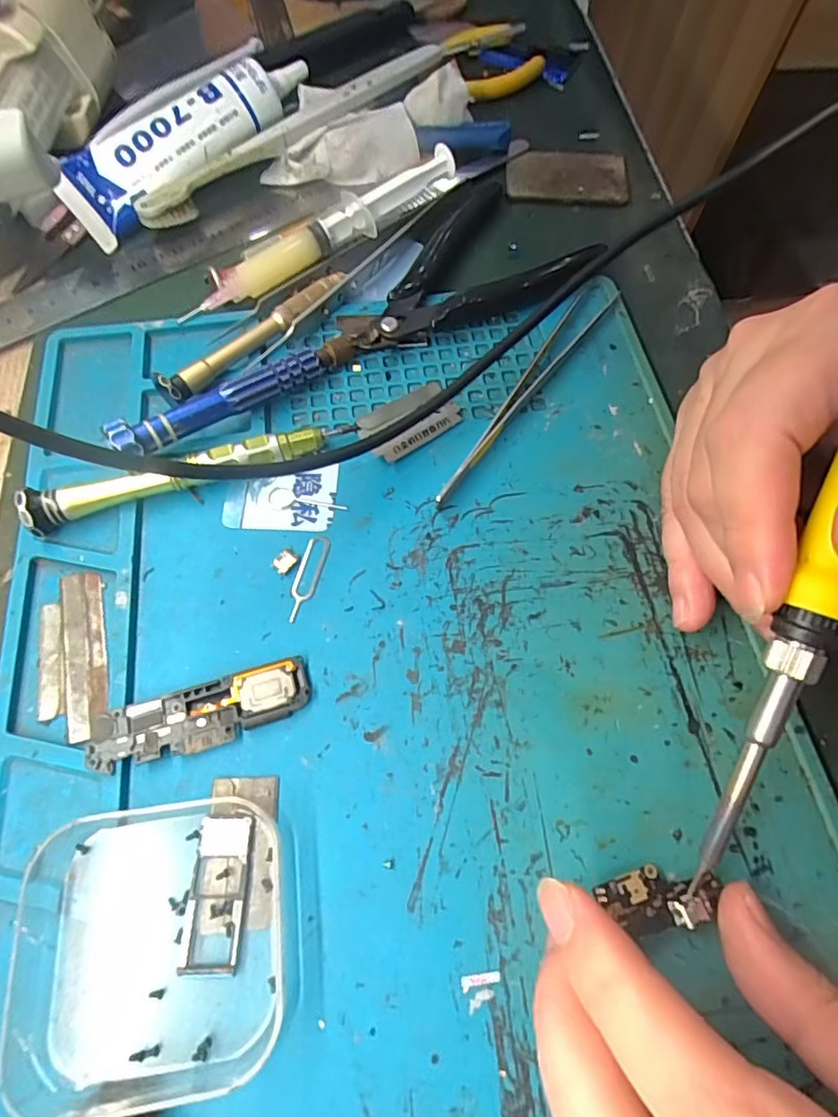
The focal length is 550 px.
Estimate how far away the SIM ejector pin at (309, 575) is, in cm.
19.2
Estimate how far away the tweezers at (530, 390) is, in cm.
22.2
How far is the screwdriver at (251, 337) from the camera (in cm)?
22.1
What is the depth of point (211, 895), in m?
0.148
